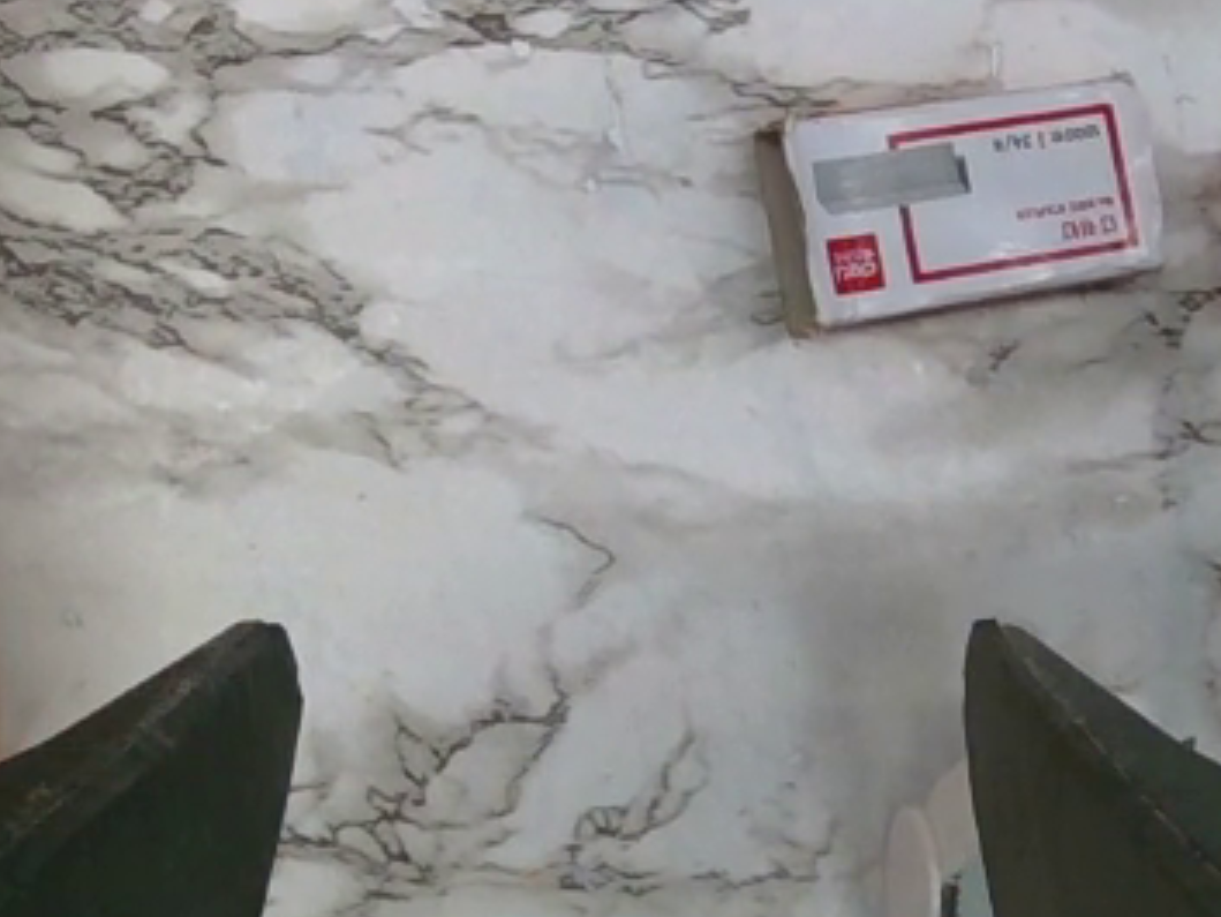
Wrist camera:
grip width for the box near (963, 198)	35 millimetres
